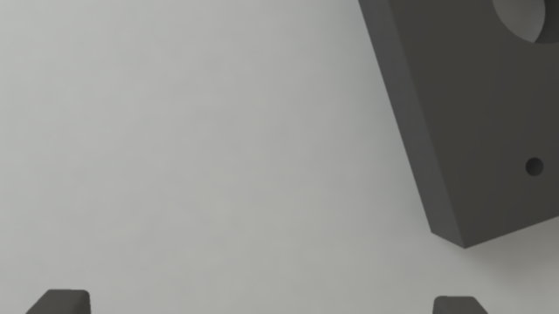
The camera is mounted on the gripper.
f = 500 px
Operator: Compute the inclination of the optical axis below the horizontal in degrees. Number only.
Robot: 86
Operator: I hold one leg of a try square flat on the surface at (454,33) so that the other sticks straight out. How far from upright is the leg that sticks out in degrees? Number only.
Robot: 0
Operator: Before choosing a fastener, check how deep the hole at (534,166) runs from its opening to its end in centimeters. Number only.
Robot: 1
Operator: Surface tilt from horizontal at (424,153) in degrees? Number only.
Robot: 90
